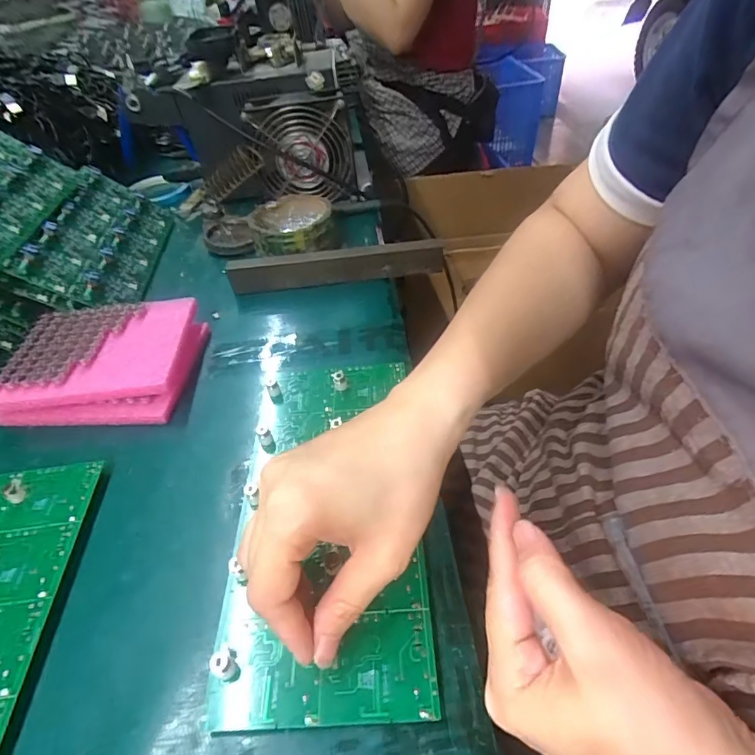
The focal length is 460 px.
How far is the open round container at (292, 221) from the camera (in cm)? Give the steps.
Endpoints: (248, 223), (334, 223)
Real size ~ 9.3 cm
Apparent size = 334 - 248 = 86 px
Depth = focal length * real size / apparent size = 460 * 9.3 / 86 = 49.7 cm
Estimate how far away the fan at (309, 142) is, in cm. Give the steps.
Endpoints: (242, 120), (348, 120)
Real size ~ 12.6 cm
Apparent size = 348 - 242 = 106 px
Depth = focal length * real size / apparent size = 460 * 12.6 / 106 = 54.7 cm
